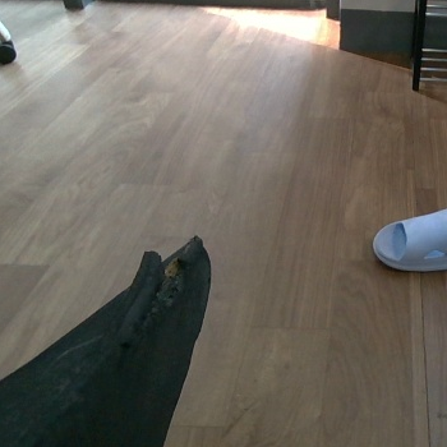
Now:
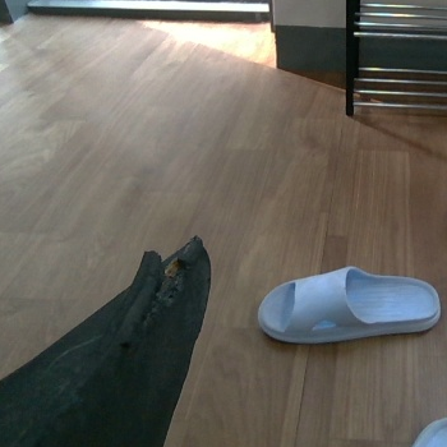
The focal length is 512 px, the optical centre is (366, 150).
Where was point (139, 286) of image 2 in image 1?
on the gripper
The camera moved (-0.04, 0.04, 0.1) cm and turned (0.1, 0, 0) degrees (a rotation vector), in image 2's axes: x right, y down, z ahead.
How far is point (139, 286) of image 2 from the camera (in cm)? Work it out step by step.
Same point in image 1: it moves with the camera, so can't triangulate
Estimated depth ≈ 8.0 cm
